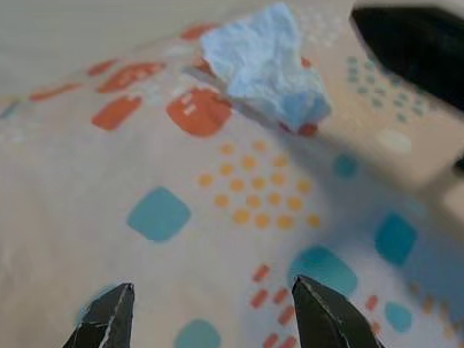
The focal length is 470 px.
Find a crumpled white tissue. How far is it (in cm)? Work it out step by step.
Pixel: (267, 60)
Endpoints: (226, 92), (300, 61)
Apparent size = sqrt((300 - 226)^2 + (92 - 61)^2) = 80 px
Real size: about 4.1 cm
Depth = focal length * real size / apparent size = 470 * 4.1 / 80 = 24.1 cm
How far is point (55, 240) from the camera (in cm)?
19.0
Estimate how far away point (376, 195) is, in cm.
21.4
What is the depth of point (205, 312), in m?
0.17
